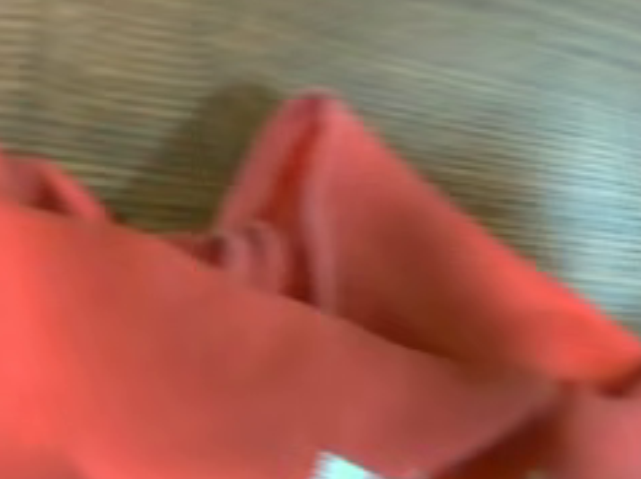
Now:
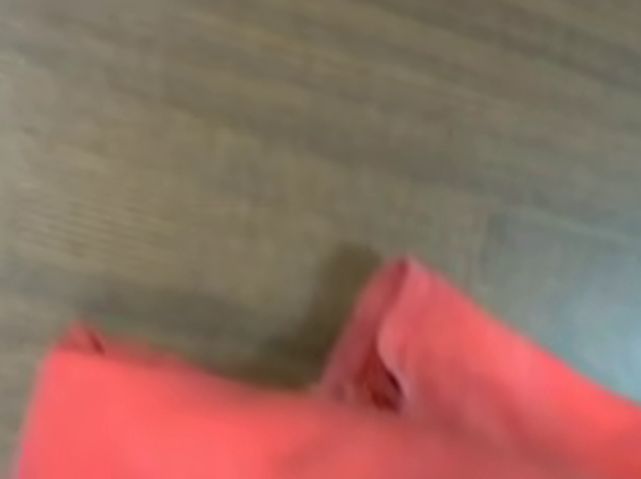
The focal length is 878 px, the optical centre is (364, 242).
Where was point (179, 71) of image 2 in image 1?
out of view
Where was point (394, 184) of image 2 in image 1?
out of view
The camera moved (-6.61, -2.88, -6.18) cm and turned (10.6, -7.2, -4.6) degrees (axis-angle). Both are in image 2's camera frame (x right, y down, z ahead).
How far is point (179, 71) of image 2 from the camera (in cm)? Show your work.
Same point in image 1: out of view, so can't triangulate
Estimated depth: about 21.2 cm
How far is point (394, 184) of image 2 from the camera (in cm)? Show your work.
Same point in image 1: out of view, so can't triangulate
Estimated depth: about 23.5 cm
